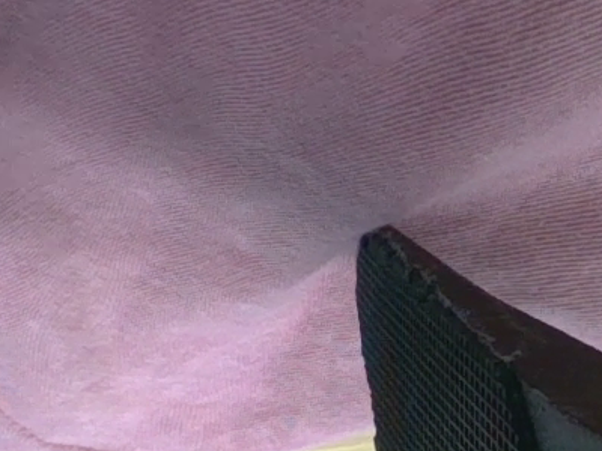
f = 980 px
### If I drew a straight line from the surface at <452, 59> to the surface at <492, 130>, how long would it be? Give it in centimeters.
approx 1.2 centimeters

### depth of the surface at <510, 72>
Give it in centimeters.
About 11.0 centimeters.

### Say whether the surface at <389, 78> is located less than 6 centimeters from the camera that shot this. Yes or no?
no

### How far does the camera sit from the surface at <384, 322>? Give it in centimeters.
13.4 centimeters, roughly.

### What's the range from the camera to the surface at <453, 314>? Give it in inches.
About 4.2 inches from the camera.

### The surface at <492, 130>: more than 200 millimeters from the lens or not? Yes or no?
no

